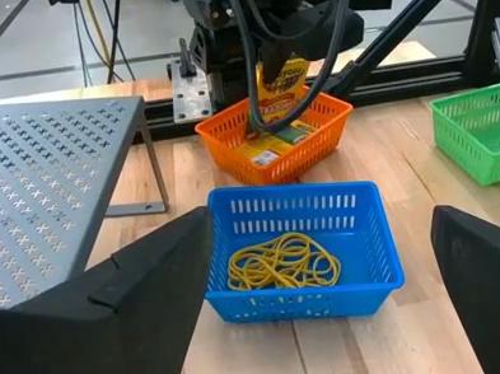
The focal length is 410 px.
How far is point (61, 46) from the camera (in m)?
2.83
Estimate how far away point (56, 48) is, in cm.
281.5
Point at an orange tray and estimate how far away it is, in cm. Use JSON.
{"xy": [222, 131], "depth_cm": 48.1}
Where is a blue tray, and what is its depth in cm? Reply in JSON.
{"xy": [331, 210], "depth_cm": 38.8}
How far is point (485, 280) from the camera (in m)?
0.08
